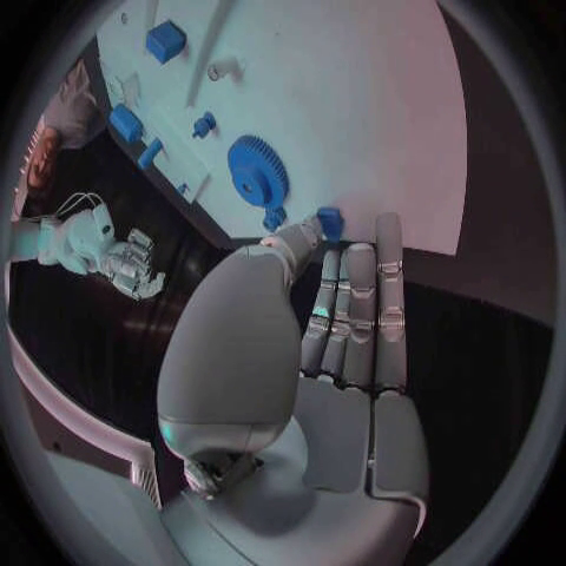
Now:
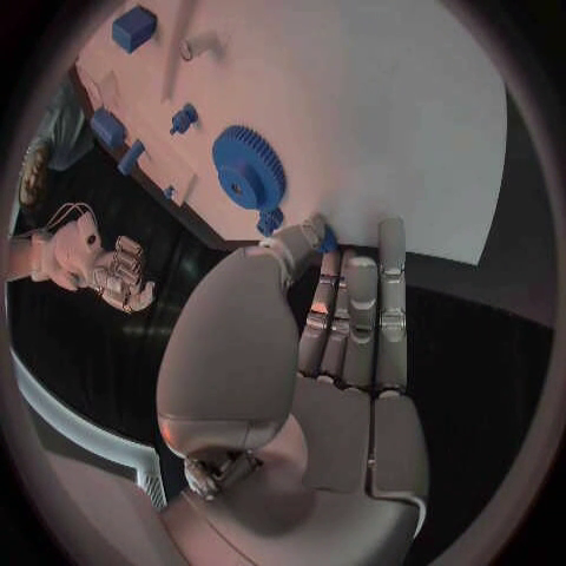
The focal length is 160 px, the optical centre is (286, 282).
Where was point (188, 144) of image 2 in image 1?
[205, 147]
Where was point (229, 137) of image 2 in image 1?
[243, 145]
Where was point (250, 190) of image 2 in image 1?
[259, 190]
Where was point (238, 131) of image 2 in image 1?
[251, 140]
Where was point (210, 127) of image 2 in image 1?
[227, 135]
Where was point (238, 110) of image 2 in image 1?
[252, 123]
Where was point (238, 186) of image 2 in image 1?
[249, 186]
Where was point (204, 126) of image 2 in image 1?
[222, 134]
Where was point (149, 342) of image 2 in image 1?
[150, 339]
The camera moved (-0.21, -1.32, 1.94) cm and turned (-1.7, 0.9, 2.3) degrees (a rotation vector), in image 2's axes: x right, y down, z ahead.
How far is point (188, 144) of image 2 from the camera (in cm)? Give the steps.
In image 1: (205, 147)
Lens distortion: too large to triangulate
Depth: about 11.5 cm
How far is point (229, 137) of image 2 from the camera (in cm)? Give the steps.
In image 1: (243, 145)
Lens distortion: too large to triangulate
Depth: about 8.3 cm
